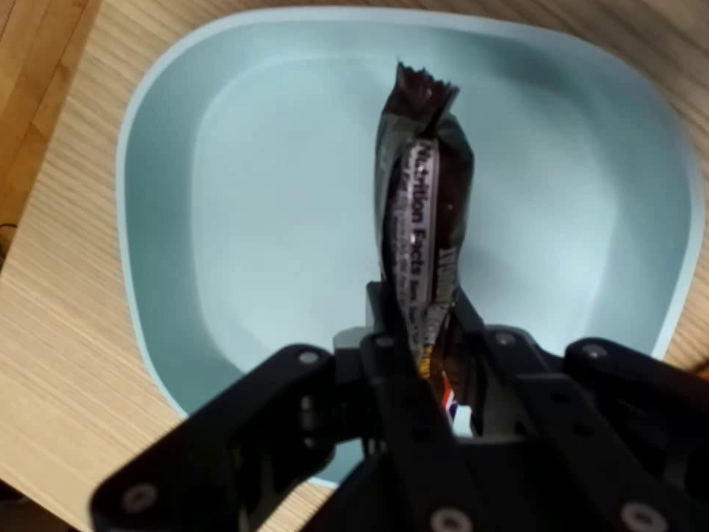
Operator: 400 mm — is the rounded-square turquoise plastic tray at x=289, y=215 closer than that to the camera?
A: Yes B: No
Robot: A
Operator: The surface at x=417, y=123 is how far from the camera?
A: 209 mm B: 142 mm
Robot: B
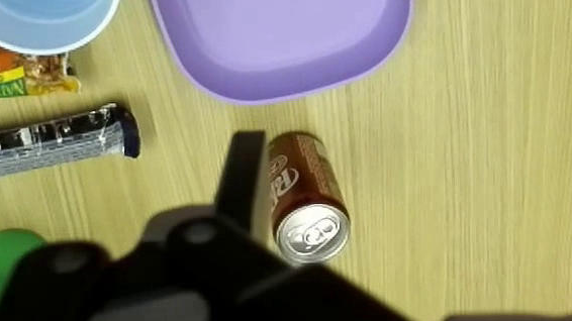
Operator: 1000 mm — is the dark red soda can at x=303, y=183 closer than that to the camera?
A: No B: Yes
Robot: B
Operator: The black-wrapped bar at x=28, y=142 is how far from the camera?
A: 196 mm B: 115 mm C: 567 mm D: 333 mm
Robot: C
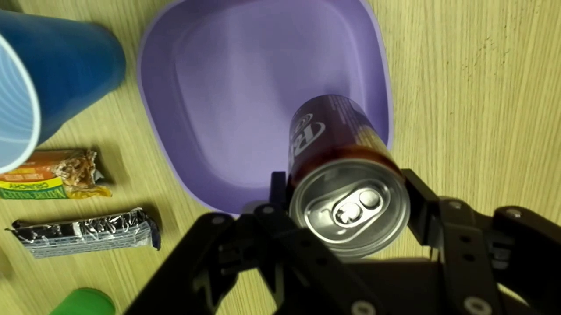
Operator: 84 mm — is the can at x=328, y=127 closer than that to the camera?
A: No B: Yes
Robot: A
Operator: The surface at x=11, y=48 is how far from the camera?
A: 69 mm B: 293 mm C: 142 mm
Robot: C
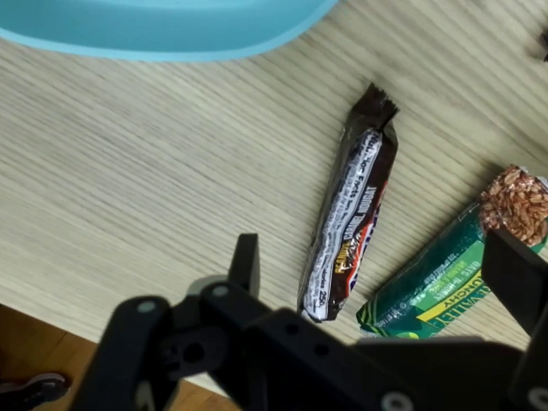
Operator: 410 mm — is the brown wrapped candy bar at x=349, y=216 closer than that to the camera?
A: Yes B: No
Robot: A
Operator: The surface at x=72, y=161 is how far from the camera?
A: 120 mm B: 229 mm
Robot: B
